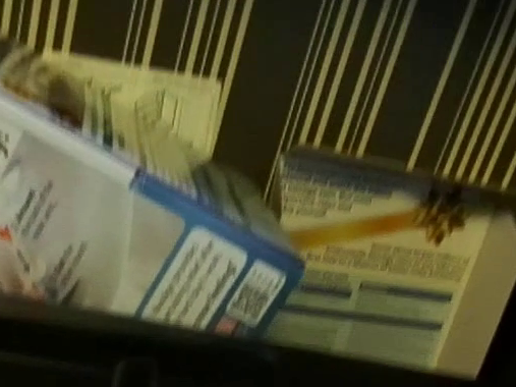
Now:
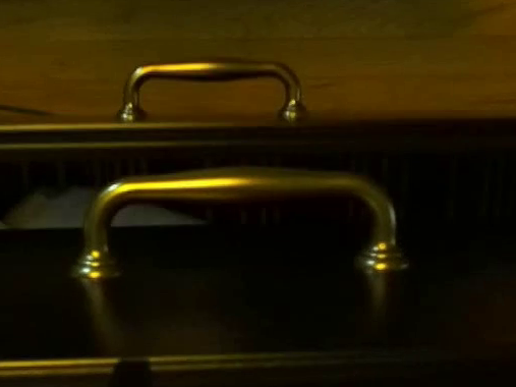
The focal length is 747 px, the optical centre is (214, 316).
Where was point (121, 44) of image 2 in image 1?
out of view
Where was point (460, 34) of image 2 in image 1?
out of view
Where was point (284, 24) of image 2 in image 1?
out of view
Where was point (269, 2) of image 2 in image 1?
out of view
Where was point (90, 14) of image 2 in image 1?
out of view
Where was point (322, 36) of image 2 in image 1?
out of view
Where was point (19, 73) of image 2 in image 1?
out of view
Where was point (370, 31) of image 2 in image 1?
out of view
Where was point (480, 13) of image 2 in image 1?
out of view
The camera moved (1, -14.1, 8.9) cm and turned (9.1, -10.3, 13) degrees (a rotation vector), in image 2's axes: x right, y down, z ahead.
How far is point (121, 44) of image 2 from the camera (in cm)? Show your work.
In image 1: out of view, so can't triangulate
Depth ≈ 123.1 cm
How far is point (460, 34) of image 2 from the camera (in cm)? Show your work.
In image 1: out of view, so can't triangulate
Depth ≈ 124.1 cm
